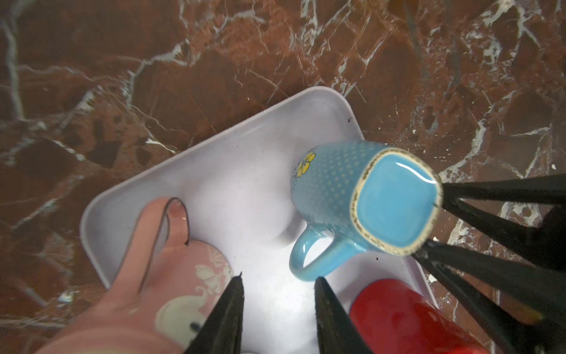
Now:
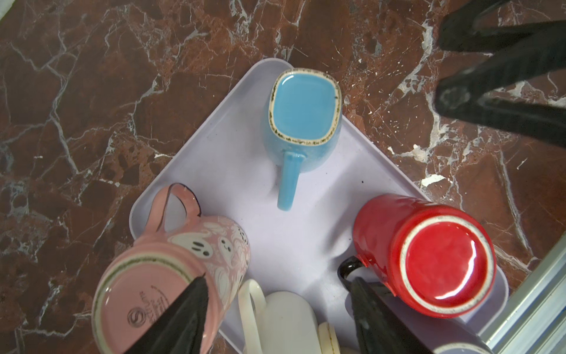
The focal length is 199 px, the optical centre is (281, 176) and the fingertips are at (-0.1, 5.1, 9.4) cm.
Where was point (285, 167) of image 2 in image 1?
[338, 251]
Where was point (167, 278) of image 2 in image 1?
out of view
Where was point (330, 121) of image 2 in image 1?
[419, 231]
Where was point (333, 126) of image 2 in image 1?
[421, 239]
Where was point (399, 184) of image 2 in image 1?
[410, 273]
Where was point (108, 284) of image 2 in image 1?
out of view
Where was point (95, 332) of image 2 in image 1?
out of view
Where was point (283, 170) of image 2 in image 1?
[330, 249]
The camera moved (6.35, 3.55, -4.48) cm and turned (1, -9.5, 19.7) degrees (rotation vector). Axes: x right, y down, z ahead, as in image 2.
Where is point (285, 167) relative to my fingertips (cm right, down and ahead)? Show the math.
Match in image 1: (338, 251)
Lens distortion: small
Corrected for the turn = (338, 251) rotated by (-1, 9.5, -19.7) degrees = (401, 229)
Parallax in x = 401 - 285 = 116 px
Pixels from centre = 401 - 281 = 120 px
Depth = (focal length · move right - pixels from centre · move ahead) / parallax = (199 · 6.35 - 120 · (-4.48)) / 116 = (1263.65 - (-537.6)) / 116 = 1801.25 / 116 = 15.5 cm
Right of the camera = (x - centre x) · depth / focal length = (285 - 281) · 15.5 / 199 = 0.3 cm
Down from the camera = (y - centre y) · depth / focal length = (167 - 176) · 15.5 / 199 = -0.7 cm
Offset = (right, down, depth) - fingertips = (0.3, -0.7, 15.5) - (-0.1, 5.1, 9.4) = (0.4, -5.8, 6.1) cm
Between the fingers? no
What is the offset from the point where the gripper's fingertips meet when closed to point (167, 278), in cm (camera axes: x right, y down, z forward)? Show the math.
Match in image 1: out of view, so can't triangulate
Estimated depth ≈ 12.9 cm
Right of the camera ≈ -7.5 cm
Down from the camera ≈ 6.2 cm
Offset = (right, down, depth) - fingertips = (-7.5, 6.2, 12.9) - (-0.1, 5.1, 9.4) = (-7.4, 1.1, 3.5) cm
Between the fingers? no
